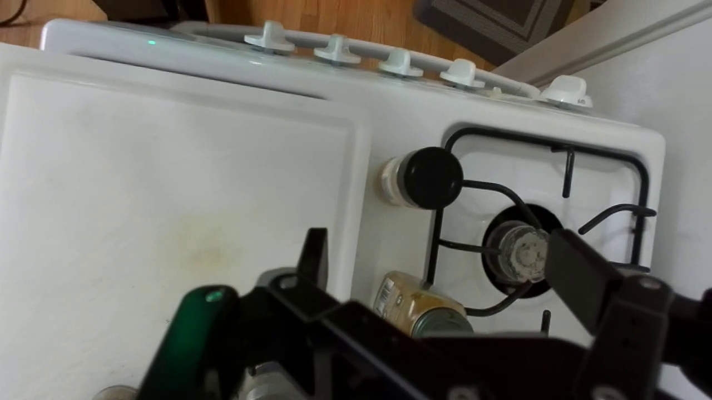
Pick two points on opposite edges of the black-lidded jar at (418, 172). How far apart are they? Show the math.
Actual size ≈ 4.4 cm
Opposite edges: (413, 151), (429, 210)
Size in the image = √((429 − 413)² + (210 − 151)²) = 61 px
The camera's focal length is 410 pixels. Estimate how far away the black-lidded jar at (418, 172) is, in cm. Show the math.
Distance = focal length × actual size / size in the image = 410 × 4.4 / 61 = 29.6 cm
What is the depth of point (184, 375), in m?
0.082
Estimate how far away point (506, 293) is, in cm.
44.6
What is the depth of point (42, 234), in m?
0.300
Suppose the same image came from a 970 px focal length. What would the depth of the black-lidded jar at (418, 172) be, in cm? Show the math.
Distance = focal length × actual size / size in the image = 970 × 4.4 / 61 = 70.0 cm
